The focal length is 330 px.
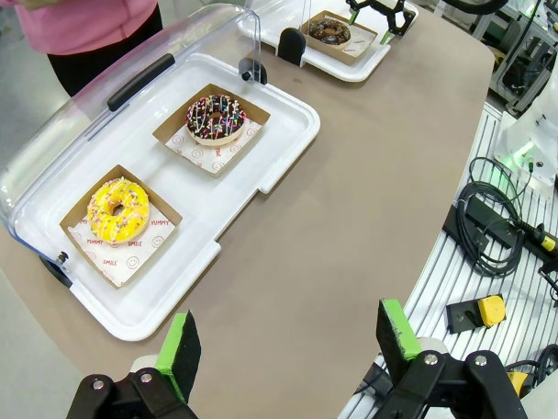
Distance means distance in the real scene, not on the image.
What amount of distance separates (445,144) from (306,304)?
40.3 cm

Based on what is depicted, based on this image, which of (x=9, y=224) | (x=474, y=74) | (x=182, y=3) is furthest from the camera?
(x=182, y=3)

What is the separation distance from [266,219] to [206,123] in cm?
17.3

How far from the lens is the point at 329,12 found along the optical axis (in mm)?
673

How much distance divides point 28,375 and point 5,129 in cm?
151.8

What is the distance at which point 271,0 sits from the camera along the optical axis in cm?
68.2

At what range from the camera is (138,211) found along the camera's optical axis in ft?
1.374

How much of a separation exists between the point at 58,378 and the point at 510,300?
5.077ft

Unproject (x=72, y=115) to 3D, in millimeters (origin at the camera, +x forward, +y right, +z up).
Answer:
(299, -221, 101)

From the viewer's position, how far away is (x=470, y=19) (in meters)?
1.740

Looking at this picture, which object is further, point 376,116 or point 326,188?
point 376,116

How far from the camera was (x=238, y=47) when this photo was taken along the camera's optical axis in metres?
0.518

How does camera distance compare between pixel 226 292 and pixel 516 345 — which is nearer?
pixel 226 292

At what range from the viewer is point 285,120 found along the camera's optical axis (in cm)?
54.3

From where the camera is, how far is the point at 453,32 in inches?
30.57

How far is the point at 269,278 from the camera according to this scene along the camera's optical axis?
0.438 meters

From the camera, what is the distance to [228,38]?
49.6cm

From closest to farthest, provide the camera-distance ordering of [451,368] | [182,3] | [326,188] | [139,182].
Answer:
1. [451,368]
2. [139,182]
3. [326,188]
4. [182,3]

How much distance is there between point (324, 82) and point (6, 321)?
1.572 metres

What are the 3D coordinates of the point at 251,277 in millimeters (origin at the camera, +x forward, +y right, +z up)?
(438, -36, -90)

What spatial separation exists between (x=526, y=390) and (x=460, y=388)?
64.0 centimetres

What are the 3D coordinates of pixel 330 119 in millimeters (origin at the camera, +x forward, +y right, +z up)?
(568, 91, 158)

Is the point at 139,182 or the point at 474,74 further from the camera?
the point at 474,74
